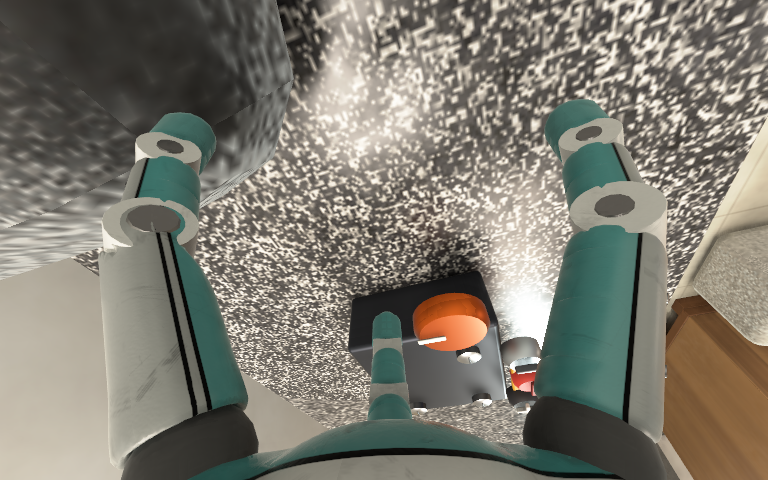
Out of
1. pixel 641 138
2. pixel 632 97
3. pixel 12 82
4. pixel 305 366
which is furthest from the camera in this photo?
pixel 305 366

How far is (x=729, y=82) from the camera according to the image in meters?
0.279

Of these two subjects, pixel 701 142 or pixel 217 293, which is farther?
pixel 217 293

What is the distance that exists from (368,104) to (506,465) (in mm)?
305

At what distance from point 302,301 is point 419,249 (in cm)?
23.1

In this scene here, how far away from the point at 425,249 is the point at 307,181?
192 mm

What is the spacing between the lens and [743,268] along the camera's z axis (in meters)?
1.440

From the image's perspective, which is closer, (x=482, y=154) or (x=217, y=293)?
(x=482, y=154)

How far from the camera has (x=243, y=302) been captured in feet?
1.641

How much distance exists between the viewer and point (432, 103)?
28.8 centimetres

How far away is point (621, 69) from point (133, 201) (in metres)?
0.382

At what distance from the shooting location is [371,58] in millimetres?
262

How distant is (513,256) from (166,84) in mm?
437

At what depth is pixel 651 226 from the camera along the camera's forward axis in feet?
0.193

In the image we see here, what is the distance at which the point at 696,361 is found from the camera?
1868mm

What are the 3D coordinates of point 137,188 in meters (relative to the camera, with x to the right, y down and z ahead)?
(-0.062, -0.013, 0.072)

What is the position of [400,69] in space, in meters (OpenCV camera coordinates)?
(0.016, -0.160, 0.268)

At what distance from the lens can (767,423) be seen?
1.496 m

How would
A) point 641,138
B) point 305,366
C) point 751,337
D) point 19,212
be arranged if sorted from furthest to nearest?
point 751,337 > point 305,366 > point 641,138 > point 19,212

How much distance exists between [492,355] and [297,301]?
0.330 m

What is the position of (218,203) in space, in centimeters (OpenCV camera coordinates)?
(-21.1, -4.7, 36.4)

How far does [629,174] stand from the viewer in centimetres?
7.1
